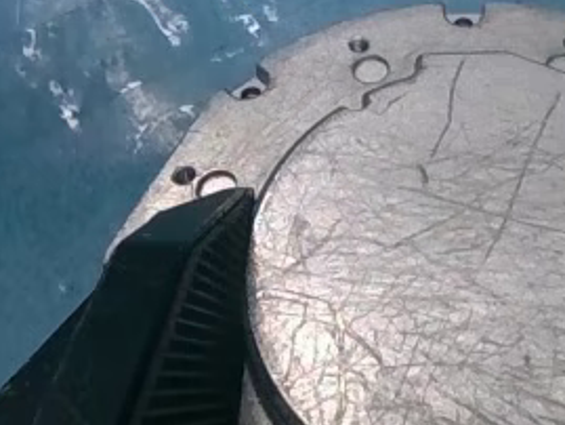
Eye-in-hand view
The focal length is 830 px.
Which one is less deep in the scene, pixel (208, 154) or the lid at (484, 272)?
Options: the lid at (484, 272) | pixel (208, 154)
the lid at (484, 272)
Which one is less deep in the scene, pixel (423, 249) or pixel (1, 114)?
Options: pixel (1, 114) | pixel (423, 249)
pixel (423, 249)
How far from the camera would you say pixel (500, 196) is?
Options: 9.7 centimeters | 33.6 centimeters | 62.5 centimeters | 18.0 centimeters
9.7 centimeters
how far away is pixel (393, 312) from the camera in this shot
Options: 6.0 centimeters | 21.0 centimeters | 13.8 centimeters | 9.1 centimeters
9.1 centimeters
